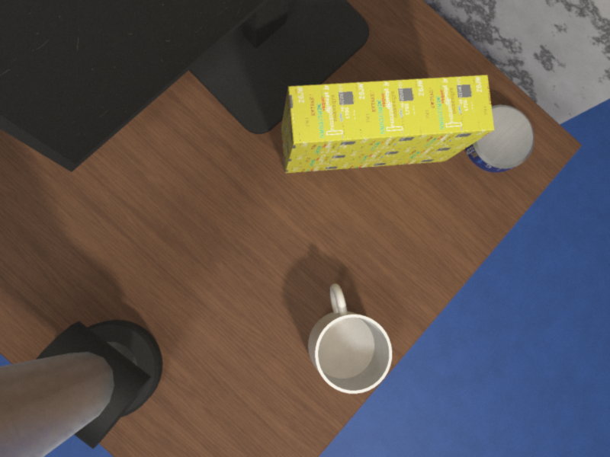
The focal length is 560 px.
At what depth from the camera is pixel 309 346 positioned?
0.69 meters

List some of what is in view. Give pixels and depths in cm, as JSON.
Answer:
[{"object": "can", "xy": [503, 142], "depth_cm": 71.9}, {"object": "mug", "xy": [349, 348], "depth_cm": 70.6}, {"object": "box", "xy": [383, 122], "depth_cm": 58.0}]

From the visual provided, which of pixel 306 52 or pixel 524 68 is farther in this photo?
pixel 524 68

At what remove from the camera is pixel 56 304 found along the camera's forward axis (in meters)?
0.68

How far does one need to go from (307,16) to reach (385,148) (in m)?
0.24

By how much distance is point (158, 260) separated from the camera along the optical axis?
699 mm

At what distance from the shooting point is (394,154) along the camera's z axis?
2.193 feet

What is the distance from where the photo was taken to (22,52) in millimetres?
356

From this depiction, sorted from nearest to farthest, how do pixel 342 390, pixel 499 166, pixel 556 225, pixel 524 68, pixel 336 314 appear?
1. pixel 342 390
2. pixel 336 314
3. pixel 499 166
4. pixel 524 68
5. pixel 556 225

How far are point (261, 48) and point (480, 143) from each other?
1.020 feet

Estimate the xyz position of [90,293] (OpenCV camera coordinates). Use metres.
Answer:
(-0.266, 0.081, 0.688)

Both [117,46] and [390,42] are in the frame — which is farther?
[390,42]

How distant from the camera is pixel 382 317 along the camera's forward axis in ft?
2.35

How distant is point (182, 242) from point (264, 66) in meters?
0.25

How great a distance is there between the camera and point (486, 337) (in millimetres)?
1571

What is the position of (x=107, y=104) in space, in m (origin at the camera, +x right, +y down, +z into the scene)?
(-0.180, -0.113, 0.505)

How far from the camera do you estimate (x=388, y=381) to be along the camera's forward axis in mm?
1534

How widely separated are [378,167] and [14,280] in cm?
47.9
